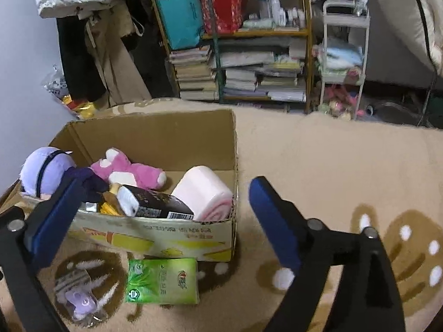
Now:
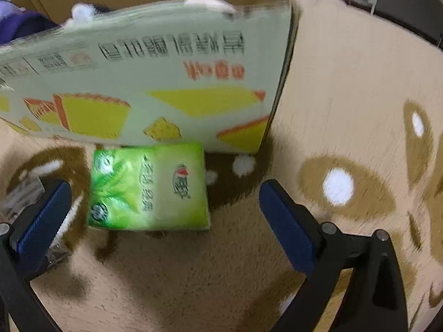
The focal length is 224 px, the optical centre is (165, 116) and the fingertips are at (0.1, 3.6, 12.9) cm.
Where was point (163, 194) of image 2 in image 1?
[171, 286]
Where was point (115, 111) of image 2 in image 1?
[145, 243]
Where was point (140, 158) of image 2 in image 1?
[159, 267]
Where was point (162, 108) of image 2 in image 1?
[172, 244]
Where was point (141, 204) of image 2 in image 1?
[159, 291]
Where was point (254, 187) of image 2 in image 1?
[226, 281]
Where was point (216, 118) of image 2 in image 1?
[202, 249]
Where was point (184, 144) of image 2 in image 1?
[184, 259]
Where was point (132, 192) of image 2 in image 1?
[154, 284]
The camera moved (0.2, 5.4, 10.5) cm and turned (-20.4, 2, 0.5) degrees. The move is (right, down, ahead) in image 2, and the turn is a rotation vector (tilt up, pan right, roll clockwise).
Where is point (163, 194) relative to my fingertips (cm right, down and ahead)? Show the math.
Match in image 1: (171, 286)
Lens distortion: too large to triangulate
Depth: about 11.9 cm
Right of the camera: about -0.1 cm
Down from the camera: about 4.3 cm
From the fingertips = (right, down, depth) - fingertips = (-0.1, 4.3, 11.9) - (0.1, 3.6, 12.9) = (-0.2, 0.7, -1.0) cm
Would the fingertips close on that exact spot? yes
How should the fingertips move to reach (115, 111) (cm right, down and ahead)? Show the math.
Match in image 1: (145, 243)
Lens distortion: too large to triangulate
Depth: about 12.7 cm
Right of the camera = (x - centre x) * depth / focal length = (115 - 165) * 12.7 / 224 = -2.8 cm
Down from the camera = (y - centre y) * depth / focal length = (111 - 116) * 12.7 / 224 = -0.3 cm
From the fingertips = (right, down, depth) - fingertips = (-2.8, -0.3, 12.7) - (0.1, 3.6, 12.9) = (-2.9, -3.9, -0.2) cm
Would the fingertips close on that exact spot? no
